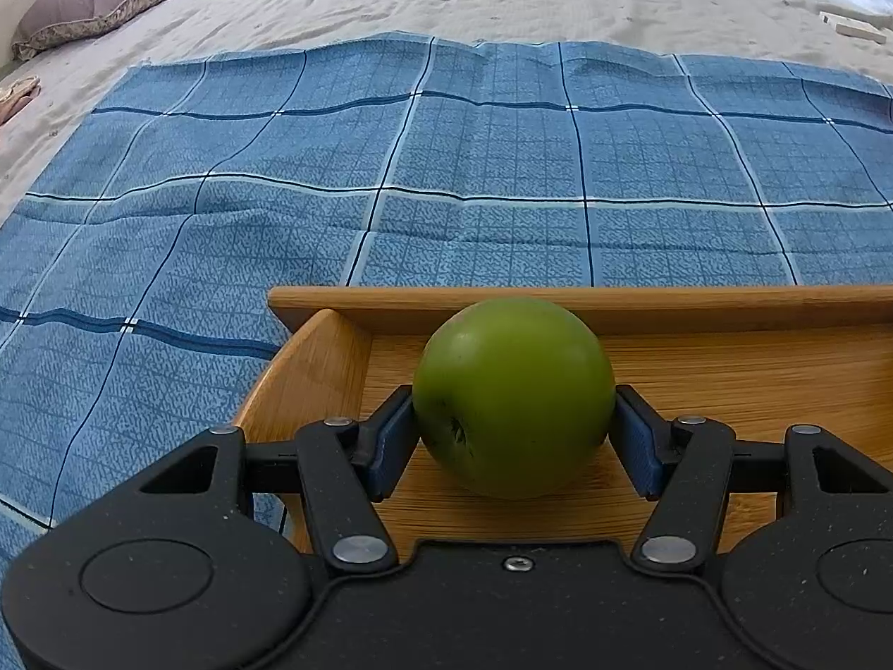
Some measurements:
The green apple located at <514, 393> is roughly 5.3 cm across.
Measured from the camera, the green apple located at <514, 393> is 12.1 cm away.
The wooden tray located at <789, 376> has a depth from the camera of 19.0 cm.
